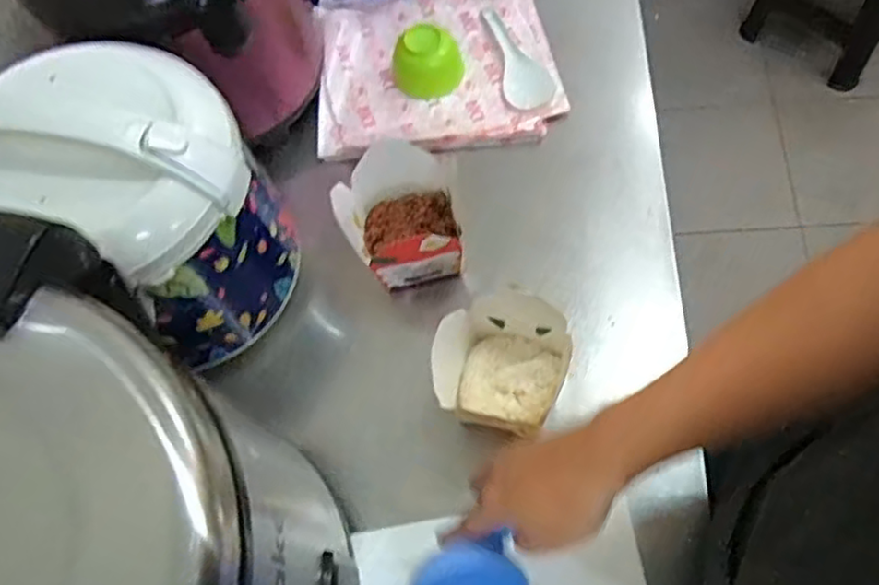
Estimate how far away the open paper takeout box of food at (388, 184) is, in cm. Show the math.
Opposite edges: (395, 140), (395, 290)
Actual size across the view ≈ 16.2 cm
Size in the image = 290 - 140 = 150 px
Focal length ≈ 670 px
Distance from the camera = focal length · actual size / size in the image = 670 · 16.2 / 150 = 72.4 cm
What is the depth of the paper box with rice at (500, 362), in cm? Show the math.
Opposite edges: (506, 287), (507, 434)
Actual size across the view ≈ 15.2 cm
Size in the image = √((507 - 506)² + (434 - 287)²) = 147 px
Distance from the camera = focal length · actual size / size in the image = 670 · 15.2 / 147 = 69.3 cm
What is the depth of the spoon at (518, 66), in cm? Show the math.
Opposite edges: (480, 12), (554, 97)
Actual size across the view ≈ 14.1 cm
Size in the image = √((554 - 480)² + (97 - 12)²) = 113 px
Distance from the camera = focal length · actual size / size in the image = 670 · 14.1 / 113 = 83.6 cm
